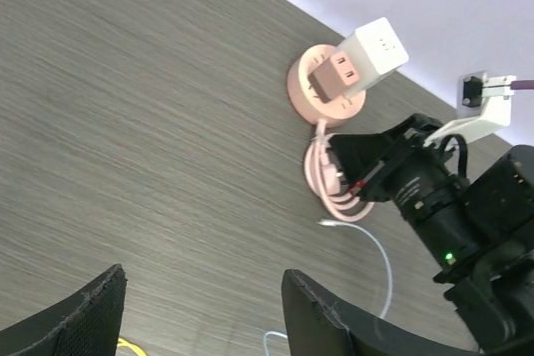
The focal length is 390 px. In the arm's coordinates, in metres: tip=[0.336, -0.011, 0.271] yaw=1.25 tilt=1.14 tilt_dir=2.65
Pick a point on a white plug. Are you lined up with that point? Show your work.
White plug: pixel (375, 50)
Where the gripper would land if lowered vertically: (120, 302)
Error right in the image: about 0.248 m
Error up in the image: about 0.268 m
Image right, in the arm's axes = (cos(yaw), sin(yaw)) = (cos(1.25), sin(1.25)) = (0.315, 0.949)
Image up, in the arm's axes = (-sin(yaw), cos(yaw)) = (-0.949, 0.315)
Move = error right * image right + error up * image up = 0.248 * (0.315, 0.949) + 0.268 * (-0.949, 0.315) = (-0.176, 0.320) m
Target = tip + move = (0.336, -0.011) + (-0.176, 0.320) = (0.160, 0.309) m
Distance to move = sqrt((-0.176)^2 + 0.320^2) = 0.365 m
Lined up (within 0.02 m)? 0.365 >= 0.02, so no
